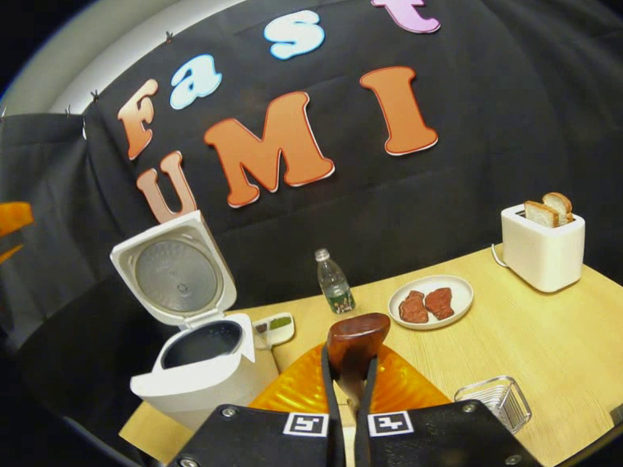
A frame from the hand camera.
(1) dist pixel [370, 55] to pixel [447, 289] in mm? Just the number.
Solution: 781
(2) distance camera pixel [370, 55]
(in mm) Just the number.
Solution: 581
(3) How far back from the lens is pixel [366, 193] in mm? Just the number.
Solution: 722
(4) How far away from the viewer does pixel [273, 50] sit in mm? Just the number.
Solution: 618
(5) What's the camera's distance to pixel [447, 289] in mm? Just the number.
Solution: 533
